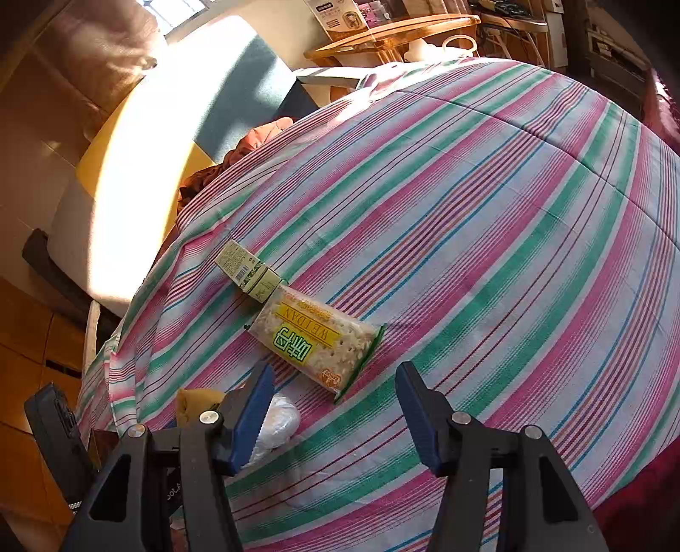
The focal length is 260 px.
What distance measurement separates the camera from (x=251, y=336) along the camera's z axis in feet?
0.748

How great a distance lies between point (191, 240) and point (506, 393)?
0.379 meters

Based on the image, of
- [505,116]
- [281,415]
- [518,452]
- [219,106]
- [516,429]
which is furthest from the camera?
[219,106]

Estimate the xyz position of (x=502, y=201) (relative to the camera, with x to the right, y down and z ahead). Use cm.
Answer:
(13.7, -7.8, 17.1)

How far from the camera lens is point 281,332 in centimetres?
18.9

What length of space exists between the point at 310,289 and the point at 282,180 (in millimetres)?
174

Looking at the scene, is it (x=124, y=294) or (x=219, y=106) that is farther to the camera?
(x=124, y=294)

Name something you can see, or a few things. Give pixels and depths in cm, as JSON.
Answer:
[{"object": "crackers", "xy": [316, 339], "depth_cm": 17.5}]

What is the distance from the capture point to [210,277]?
0.292 meters

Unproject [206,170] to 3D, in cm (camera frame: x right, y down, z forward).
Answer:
(-29.0, -28.5, 49.1)

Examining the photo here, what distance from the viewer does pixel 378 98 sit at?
14.12 inches

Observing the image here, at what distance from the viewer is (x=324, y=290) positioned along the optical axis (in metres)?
0.213

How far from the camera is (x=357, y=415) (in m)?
0.160

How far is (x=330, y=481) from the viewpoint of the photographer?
14.5 centimetres

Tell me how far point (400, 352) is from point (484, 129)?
250 millimetres

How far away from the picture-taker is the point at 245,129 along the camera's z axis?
65.4 centimetres

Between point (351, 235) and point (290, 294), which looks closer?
point (290, 294)

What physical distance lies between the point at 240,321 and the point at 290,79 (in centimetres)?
78.8
